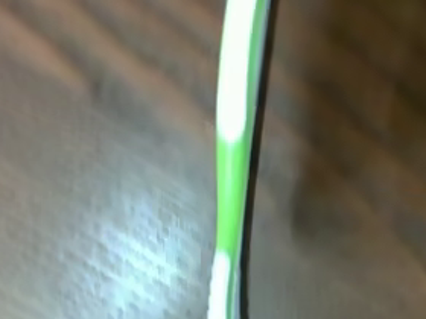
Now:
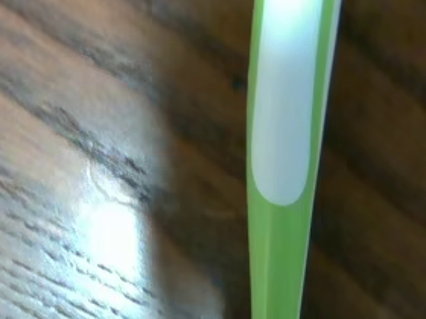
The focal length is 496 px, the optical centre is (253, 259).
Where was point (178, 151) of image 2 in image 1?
[255, 112]
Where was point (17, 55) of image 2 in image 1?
[171, 56]
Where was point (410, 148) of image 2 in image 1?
[385, 112]
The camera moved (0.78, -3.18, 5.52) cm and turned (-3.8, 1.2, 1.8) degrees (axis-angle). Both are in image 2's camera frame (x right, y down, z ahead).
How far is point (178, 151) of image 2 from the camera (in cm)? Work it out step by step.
In image 1: (255, 112)
Lens distortion: small
Corrected for the turn = (255, 112) rotated by (3.8, -1.2, -1.8) degrees = (239, 76)
Shift in y = 76 − 151 = -75 px
Pixels from centre = 76 − 259 = -183 px
Depth = (focal length × move down − pixels from centre × move ahead) ÷ shift = (496 × (-3.18) − (-183) × 5.52) ÷ (-75) = (-1577.28 − (-1010.16)) ÷ (-75) = -567.12 ÷ (-75) = 7.6 cm
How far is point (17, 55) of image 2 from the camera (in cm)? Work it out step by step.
In image 1: (171, 56)
Lens distortion: small
Corrected for the turn = (171, 56) rotated by (3.8, -1.2, -1.8) degrees = (151, 19)
Shift in x = 151 − 17 = 134 px
Pixels from centre = 151 − 253 = -102 px
Depth = (focal length × move right − pixels from centre × move ahead) ÷ shift = (496 × 0.78 − (-102) × 5.52) ÷ 134 = (386.88 − (-563.04)) ÷ 134 = 949.92 ÷ 134 = 7.1 cm
